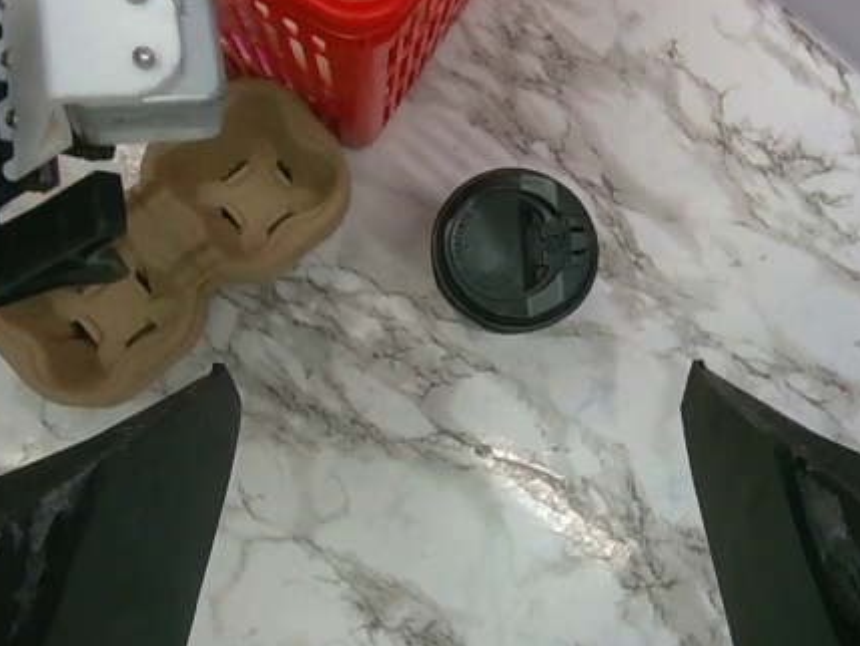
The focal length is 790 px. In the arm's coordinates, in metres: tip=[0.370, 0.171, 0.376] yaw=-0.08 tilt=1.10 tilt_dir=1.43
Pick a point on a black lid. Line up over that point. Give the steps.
Black lid: pixel (514, 237)
Where the gripper would land: (415, 443)
Gap right in the picture ≈ 0.047 m
Gap up in the picture ≈ 0.103 m
Picture right, in the arm's axes = (cos(yaw), sin(yaw)) = (cos(-0.08), sin(-0.08)) = (0.997, -0.080)
Picture up, in the arm's axes = (-sin(yaw), cos(yaw)) = (0.080, 0.997)
Move = gap right × picture right + gap up × picture up = 0.047 × (0.997, -0.080) + 0.103 × (0.080, 0.997) = (0.055, 0.099) m
New position = tip + move = (0.370, 0.171) + (0.055, 0.099) = (0.425, 0.270) m
Distance to move = √(0.055² + 0.099²) = 0.113 m
Lined up before moving (within 0.02 m)? 0.113 ≥ 0.02, so no
